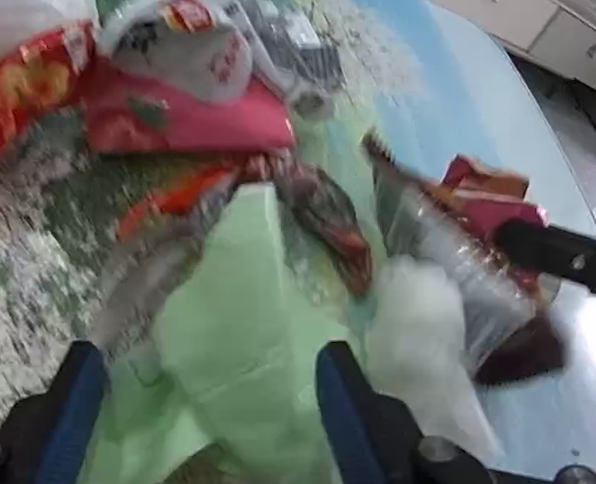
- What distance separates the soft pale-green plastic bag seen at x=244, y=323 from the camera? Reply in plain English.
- In this image, the depth of the soft pale-green plastic bag seen at x=244, y=323 is roughly 11.7 centimetres.
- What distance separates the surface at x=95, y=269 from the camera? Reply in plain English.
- In this image, the depth of the surface at x=95, y=269 is roughly 14.7 centimetres.
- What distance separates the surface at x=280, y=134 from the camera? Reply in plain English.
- In this image, the depth of the surface at x=280, y=134 is roughly 16.9 centimetres.
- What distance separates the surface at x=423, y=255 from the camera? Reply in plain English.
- In this image, the depth of the surface at x=423, y=255 is roughly 16.5 centimetres.
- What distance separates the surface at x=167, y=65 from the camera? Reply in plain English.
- In this image, the depth of the surface at x=167, y=65 is roughly 14.9 centimetres.
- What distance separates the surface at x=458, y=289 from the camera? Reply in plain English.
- In this image, the depth of the surface at x=458, y=289 is roughly 15.7 centimetres.
